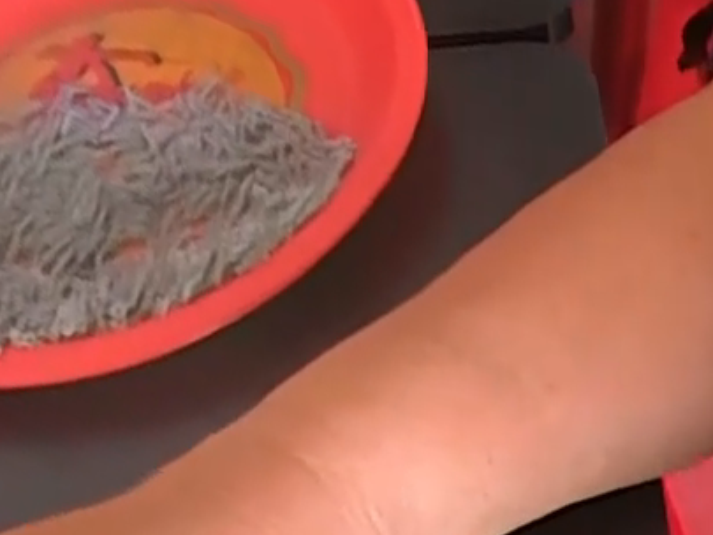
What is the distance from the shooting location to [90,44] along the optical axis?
1.428 feet

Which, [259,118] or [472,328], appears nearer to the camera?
[472,328]

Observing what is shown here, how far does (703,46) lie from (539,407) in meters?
0.713

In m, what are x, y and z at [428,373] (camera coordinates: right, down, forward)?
(0.015, 0.022, 0.224)

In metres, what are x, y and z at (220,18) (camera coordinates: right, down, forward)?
(-0.051, -0.097, 0.436)

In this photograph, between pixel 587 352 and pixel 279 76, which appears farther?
pixel 279 76

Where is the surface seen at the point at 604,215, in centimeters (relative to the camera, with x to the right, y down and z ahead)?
(6.5, -1.4, 28.1)

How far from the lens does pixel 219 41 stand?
0.427m

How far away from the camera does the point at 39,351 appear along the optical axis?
0.340 metres

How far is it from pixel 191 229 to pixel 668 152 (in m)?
0.164

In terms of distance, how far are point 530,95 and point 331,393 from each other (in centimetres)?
26.7

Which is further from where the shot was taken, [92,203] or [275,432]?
[92,203]

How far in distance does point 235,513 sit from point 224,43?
0.268 m

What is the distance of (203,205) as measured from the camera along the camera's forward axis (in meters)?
0.381

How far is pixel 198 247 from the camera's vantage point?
364 mm

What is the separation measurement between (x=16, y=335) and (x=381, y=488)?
0.172m

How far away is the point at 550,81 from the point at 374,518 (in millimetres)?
283

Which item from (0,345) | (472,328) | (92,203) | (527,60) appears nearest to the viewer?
(472,328)

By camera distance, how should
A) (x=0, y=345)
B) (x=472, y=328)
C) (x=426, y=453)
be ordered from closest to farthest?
(x=426, y=453)
(x=472, y=328)
(x=0, y=345)

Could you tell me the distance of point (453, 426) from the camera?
219mm

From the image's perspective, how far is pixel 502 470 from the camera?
228 millimetres

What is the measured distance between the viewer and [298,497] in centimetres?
19.7

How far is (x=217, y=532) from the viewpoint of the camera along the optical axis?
0.188m
